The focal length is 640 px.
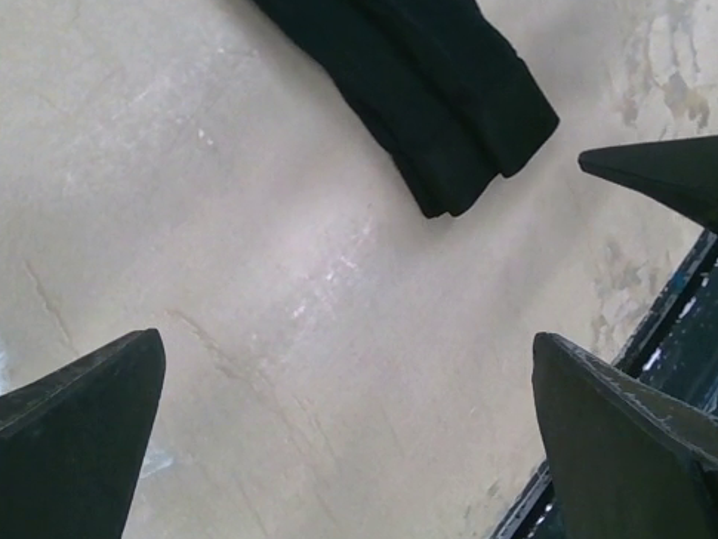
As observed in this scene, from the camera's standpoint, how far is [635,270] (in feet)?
1.302

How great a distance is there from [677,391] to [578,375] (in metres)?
0.352

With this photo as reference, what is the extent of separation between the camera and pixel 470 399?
1.136ft

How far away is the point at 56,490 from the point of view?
0.101 metres

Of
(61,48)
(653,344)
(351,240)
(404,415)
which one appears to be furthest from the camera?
(653,344)

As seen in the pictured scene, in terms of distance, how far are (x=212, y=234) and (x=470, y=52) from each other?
0.488 ft

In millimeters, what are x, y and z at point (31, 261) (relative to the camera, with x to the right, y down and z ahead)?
(-126, -3, 248)

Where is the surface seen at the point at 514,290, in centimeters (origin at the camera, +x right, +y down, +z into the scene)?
(8.7, 1.2, 35.5)

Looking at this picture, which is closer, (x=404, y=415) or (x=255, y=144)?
(x=255, y=144)

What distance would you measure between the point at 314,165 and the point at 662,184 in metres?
0.153

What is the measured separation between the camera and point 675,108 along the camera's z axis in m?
0.404

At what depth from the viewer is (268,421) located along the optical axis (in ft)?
0.972

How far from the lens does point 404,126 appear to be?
0.295 m

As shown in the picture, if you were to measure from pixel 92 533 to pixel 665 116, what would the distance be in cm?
40.2

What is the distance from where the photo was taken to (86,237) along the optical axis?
256 mm

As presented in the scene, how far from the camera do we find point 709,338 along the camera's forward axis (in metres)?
0.427

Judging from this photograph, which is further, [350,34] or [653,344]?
[653,344]

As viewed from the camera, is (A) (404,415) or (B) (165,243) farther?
(A) (404,415)

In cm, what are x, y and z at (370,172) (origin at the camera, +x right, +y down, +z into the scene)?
(0.6, -4.7, 30.9)

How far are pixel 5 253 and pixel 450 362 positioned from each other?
0.213m

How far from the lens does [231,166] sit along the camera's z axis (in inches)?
10.99

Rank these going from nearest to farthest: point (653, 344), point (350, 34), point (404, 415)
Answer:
1. point (350, 34)
2. point (404, 415)
3. point (653, 344)

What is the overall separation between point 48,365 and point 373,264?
14.8cm
